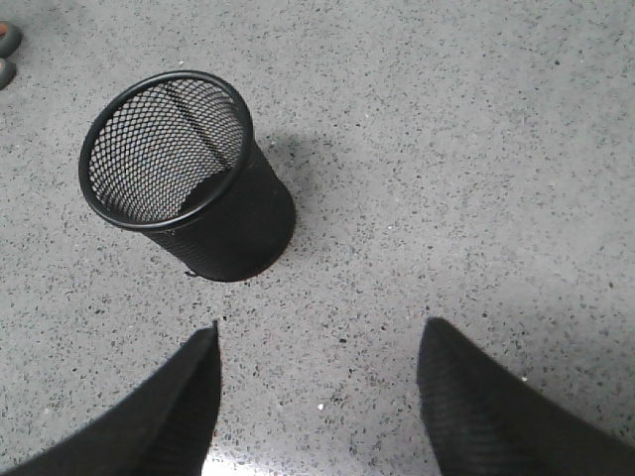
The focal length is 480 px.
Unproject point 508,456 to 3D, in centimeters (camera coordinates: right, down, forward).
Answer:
(2.5, 3.1, 6.7)

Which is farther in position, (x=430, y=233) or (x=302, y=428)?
(x=430, y=233)

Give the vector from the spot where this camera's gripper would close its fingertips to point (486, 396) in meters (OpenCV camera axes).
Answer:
(0.026, -0.005, -0.038)

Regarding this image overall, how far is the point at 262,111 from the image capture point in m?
0.353

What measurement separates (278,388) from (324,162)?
0.480ft

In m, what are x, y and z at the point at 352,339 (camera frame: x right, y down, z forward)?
(0.018, 0.063, 0.275)

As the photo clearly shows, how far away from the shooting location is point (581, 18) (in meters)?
0.328

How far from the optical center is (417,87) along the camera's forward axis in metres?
0.334

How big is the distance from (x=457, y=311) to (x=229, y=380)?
5.32 inches

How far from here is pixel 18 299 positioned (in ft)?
1.083

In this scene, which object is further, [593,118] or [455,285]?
[593,118]

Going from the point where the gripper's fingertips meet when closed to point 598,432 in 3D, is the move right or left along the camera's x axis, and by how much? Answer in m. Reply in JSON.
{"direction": "right", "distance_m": 0.038}

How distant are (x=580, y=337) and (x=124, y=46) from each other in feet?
1.297

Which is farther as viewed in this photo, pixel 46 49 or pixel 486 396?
pixel 46 49

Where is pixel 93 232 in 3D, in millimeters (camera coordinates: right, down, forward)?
(-158, 3, 340)

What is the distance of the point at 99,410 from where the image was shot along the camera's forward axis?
28.9 centimetres

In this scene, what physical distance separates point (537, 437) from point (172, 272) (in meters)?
0.279

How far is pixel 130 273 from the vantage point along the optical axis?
12.66 inches

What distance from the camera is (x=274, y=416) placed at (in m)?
0.267

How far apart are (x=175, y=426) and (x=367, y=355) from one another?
200 mm

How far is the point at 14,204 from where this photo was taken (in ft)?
1.195

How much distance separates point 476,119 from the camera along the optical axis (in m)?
0.315

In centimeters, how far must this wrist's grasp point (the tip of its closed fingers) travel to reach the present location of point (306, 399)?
16.3

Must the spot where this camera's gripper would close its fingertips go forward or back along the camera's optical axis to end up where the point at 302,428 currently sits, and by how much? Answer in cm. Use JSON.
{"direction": "forward", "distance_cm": 14.5}

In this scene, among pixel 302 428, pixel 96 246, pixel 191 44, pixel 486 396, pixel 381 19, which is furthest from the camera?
pixel 191 44

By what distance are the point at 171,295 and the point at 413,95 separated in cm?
20.7

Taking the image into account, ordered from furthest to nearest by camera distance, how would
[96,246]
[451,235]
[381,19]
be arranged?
[381,19] → [96,246] → [451,235]
